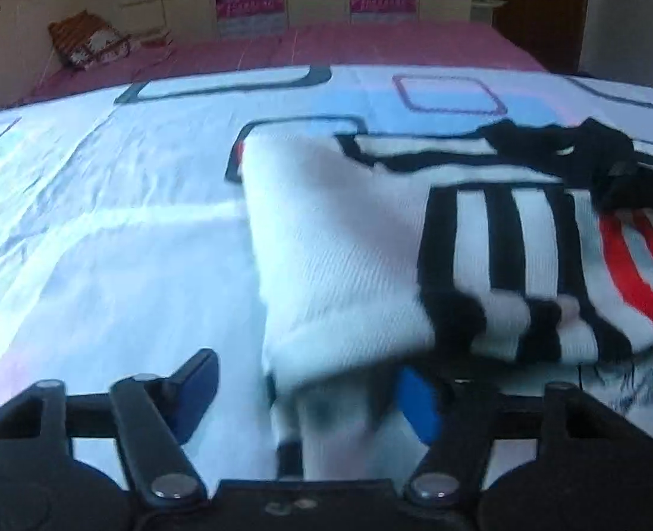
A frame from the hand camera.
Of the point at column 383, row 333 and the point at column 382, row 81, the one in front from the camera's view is the point at column 383, row 333.
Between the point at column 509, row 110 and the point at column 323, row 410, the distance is 355 millimetres.
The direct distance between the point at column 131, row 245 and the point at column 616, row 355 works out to 262 millimetres.
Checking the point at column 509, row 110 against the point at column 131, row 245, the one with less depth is the point at column 131, row 245.
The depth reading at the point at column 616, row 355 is 167 millimetres.
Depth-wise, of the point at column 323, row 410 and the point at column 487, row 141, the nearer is the point at column 323, row 410.
